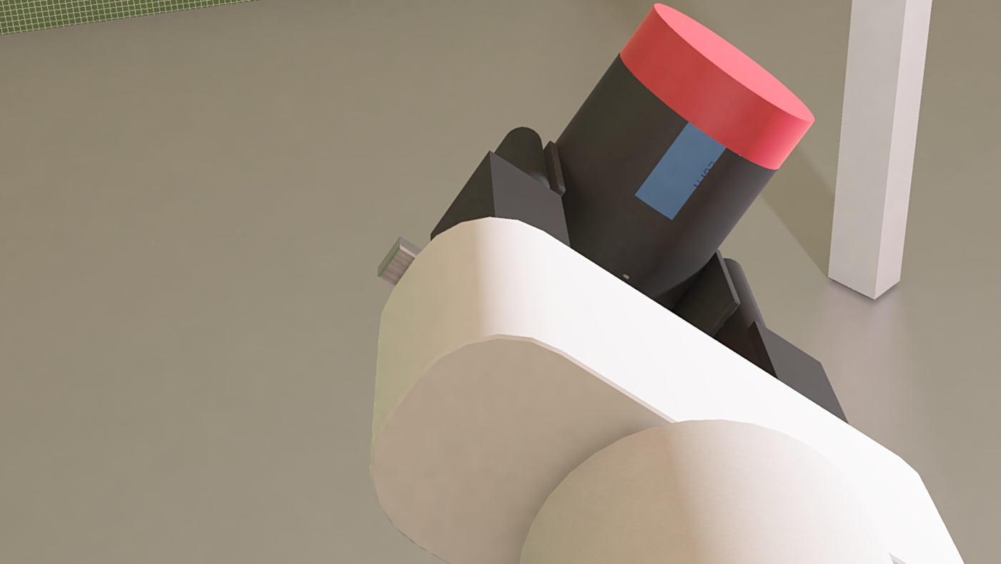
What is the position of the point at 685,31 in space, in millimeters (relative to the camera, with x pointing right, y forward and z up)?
(46, 486, 63)

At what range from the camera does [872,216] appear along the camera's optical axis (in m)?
2.04

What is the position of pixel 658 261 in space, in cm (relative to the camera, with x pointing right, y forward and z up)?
(4.0, 48.7, 0.5)

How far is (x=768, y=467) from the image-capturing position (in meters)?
0.31

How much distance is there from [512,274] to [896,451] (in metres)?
1.61

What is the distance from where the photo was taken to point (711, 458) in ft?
1.03

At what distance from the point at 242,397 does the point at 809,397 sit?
159.8 centimetres

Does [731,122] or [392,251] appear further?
[731,122]

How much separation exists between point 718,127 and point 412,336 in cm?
15.3

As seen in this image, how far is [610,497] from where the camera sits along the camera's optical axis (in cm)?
31.2

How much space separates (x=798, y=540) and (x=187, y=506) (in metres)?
1.62

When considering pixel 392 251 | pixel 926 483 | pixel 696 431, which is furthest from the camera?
pixel 926 483

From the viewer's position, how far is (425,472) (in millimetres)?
332

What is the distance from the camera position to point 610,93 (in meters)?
0.49

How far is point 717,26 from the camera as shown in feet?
8.48

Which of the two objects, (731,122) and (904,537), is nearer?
(904,537)

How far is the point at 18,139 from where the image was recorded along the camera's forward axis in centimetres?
240.9

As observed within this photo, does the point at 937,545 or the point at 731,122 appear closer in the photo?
the point at 937,545

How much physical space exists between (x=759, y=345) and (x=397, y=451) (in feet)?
0.48

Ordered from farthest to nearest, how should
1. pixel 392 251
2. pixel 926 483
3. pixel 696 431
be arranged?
1. pixel 926 483
2. pixel 392 251
3. pixel 696 431

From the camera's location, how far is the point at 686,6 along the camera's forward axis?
2631mm

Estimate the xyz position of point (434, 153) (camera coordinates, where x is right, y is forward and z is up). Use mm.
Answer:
(-80, 2356, 156)

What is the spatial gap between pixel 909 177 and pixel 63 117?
3.509ft
